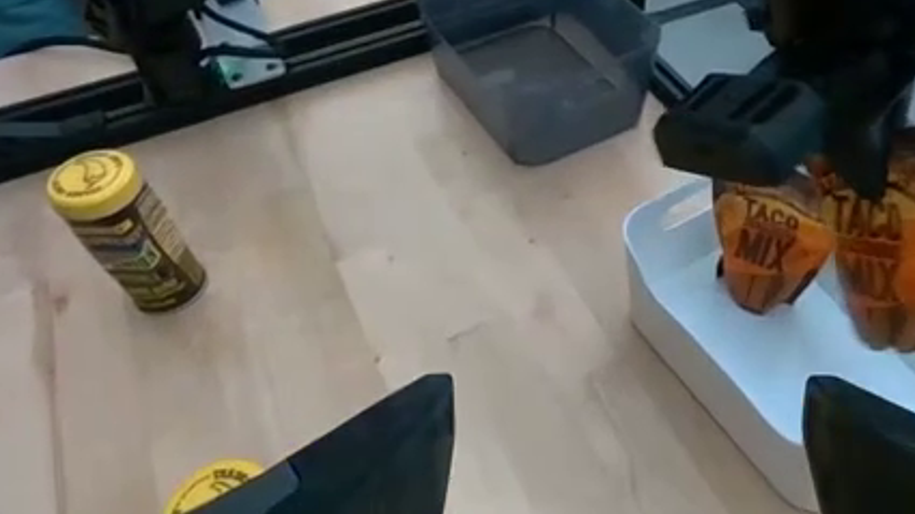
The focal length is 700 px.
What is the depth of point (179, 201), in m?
0.54
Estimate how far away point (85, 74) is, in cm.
64.1
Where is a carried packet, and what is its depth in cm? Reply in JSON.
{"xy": [892, 231], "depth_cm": 31.5}
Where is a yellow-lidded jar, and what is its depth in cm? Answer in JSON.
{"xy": [102, 198], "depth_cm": 39.4}
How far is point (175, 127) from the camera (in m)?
0.59
